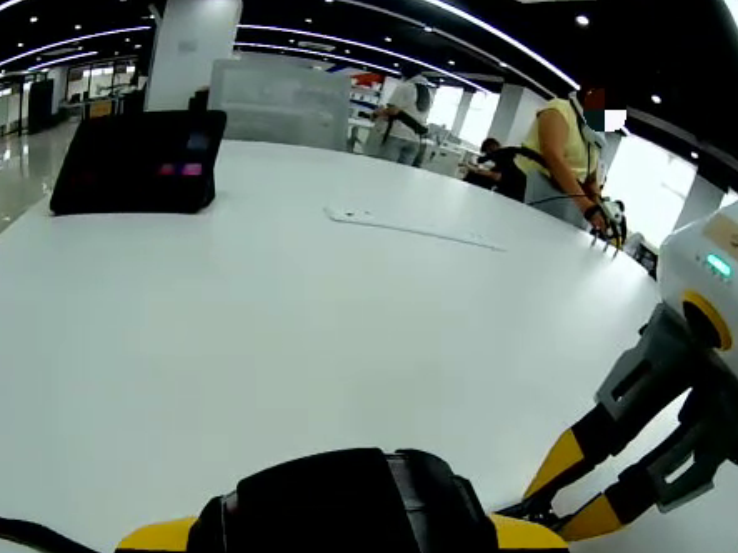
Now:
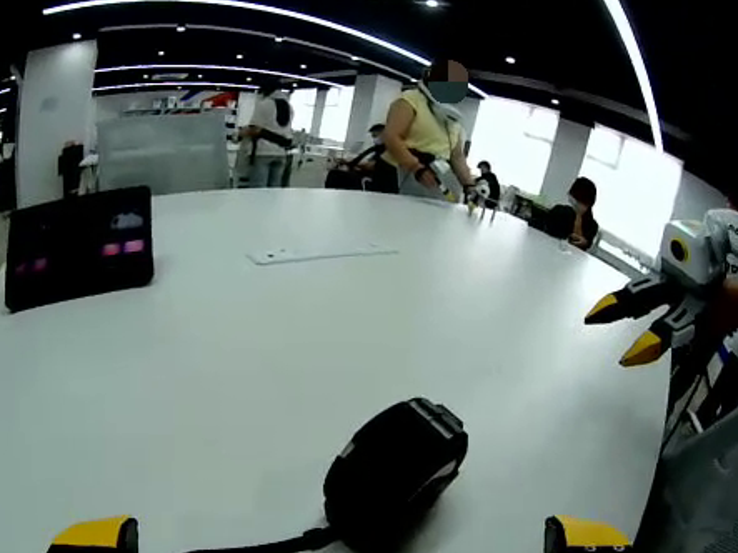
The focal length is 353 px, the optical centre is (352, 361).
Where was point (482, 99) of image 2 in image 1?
[624, 135]
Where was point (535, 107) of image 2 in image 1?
[674, 157]
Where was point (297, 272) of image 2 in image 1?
[373, 238]
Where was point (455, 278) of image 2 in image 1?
[559, 297]
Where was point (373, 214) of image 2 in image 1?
[486, 208]
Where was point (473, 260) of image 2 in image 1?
[585, 286]
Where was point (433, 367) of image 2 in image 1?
[496, 391]
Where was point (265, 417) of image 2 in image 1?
[233, 385]
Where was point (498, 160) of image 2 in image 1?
[630, 204]
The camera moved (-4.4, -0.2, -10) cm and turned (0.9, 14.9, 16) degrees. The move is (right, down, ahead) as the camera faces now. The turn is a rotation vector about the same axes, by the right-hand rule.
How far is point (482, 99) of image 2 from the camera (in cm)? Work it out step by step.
Match in image 1: (624, 135)
Lens distortion: too large to triangulate
Depth by eye ≈ 477.8 cm
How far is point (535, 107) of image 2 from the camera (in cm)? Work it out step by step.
Match in image 1: (674, 157)
Lens distortion: too large to triangulate
Depth by eye ≈ 415.7 cm
